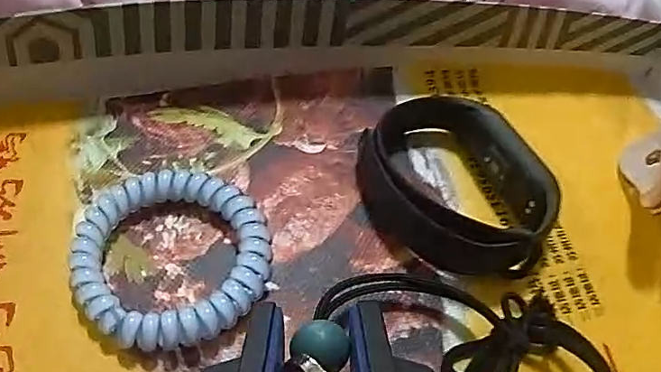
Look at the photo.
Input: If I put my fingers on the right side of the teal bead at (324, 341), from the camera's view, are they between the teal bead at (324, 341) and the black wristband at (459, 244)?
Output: Yes.
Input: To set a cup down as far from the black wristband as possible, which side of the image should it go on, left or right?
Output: Left.
